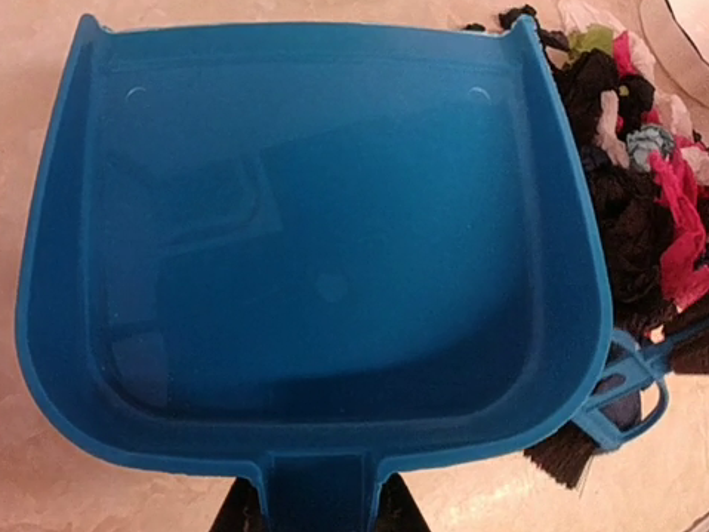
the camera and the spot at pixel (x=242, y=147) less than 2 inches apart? no
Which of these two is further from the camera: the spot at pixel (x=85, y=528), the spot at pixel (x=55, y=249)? the spot at pixel (x=85, y=528)
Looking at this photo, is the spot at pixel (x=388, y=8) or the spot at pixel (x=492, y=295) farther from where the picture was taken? the spot at pixel (x=388, y=8)
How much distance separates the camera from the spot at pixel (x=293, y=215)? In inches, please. ~4.5 inches
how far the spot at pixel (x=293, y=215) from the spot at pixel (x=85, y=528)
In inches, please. ~7.0 inches
